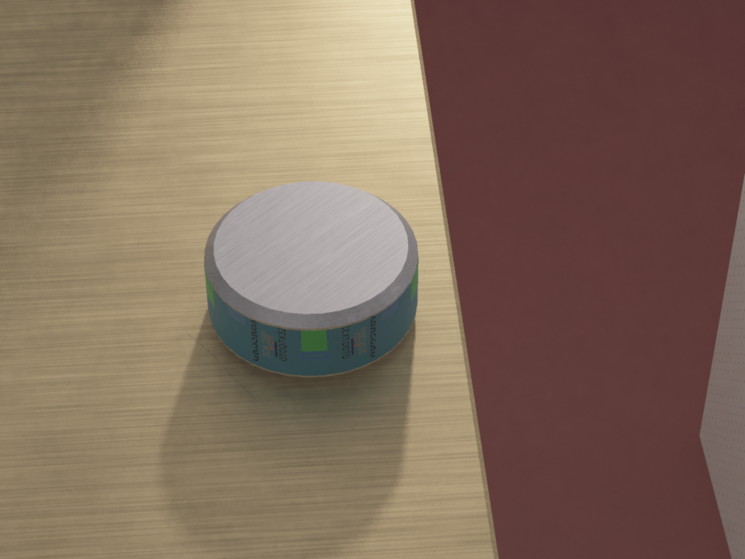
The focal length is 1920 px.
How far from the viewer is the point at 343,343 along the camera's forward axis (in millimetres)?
738

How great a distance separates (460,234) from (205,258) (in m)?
1.283

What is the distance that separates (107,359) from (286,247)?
0.084 metres

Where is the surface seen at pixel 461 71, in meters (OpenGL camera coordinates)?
(0.103, 0.242, -2.231)

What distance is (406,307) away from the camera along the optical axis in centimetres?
75.4

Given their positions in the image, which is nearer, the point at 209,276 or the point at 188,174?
the point at 209,276

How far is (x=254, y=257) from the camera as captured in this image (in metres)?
0.753

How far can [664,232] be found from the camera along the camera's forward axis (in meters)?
2.031

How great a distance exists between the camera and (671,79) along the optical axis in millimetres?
2219

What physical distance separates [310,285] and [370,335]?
30mm

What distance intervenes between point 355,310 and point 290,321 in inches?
1.00

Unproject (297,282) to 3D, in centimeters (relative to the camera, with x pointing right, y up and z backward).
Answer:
(-2.9, -0.1, -74.3)

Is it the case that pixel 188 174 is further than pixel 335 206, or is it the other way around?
pixel 188 174

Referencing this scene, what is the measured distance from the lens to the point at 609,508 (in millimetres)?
1761

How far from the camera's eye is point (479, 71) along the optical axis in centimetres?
223.2

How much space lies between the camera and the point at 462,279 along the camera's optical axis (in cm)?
198.0

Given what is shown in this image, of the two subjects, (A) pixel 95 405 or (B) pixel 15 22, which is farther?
(B) pixel 15 22
